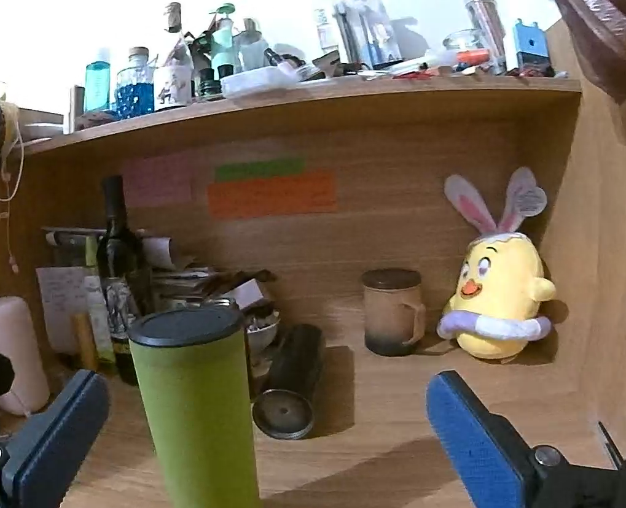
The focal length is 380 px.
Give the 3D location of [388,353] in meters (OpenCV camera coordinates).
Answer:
(0.114, 0.146, 0.544)

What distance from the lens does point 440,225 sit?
59.1 centimetres

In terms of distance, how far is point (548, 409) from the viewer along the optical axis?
353 millimetres

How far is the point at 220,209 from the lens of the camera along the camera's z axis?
2.044ft

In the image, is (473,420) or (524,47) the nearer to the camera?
(473,420)

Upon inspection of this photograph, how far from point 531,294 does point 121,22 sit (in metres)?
0.836

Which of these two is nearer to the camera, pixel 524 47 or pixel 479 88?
pixel 479 88

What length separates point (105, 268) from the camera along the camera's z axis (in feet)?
1.486

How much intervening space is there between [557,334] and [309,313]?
1.315ft

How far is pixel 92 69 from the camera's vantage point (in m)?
0.482

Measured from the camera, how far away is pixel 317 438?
0.362 metres

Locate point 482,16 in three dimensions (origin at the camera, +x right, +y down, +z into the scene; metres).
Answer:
(0.272, -0.363, 0.459)

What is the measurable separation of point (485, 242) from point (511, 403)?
0.224 m

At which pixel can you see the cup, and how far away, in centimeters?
(199, 432), 18.1 centimeters

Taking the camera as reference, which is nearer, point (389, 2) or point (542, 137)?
point (542, 137)

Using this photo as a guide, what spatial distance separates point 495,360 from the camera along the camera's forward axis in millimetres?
492

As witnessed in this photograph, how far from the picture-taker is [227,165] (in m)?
0.608

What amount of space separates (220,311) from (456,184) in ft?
1.514
